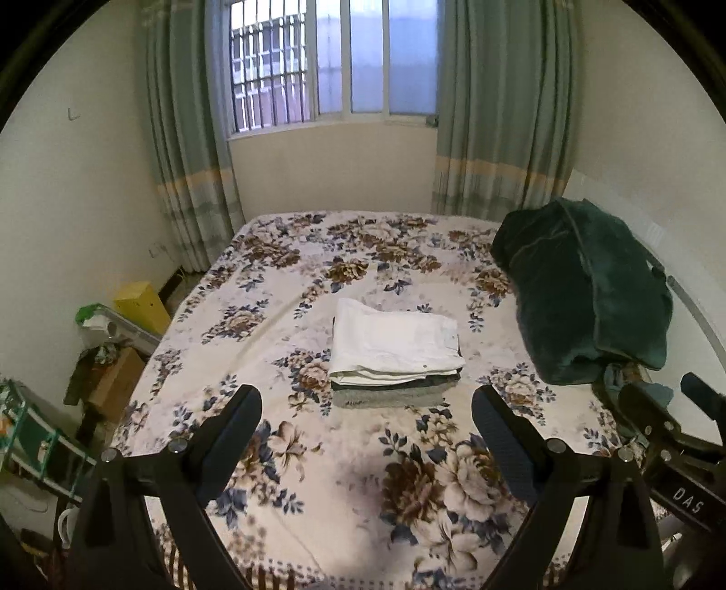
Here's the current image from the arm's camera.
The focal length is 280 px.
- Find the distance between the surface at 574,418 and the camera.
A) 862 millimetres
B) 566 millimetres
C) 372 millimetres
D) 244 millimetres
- B
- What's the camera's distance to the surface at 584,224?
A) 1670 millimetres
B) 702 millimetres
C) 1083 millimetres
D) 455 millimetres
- B
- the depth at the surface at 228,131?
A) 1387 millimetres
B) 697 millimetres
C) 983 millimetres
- A
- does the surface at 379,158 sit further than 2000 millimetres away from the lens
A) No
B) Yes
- A
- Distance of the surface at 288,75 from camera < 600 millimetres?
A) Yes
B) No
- B
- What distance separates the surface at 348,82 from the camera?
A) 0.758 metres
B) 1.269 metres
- B
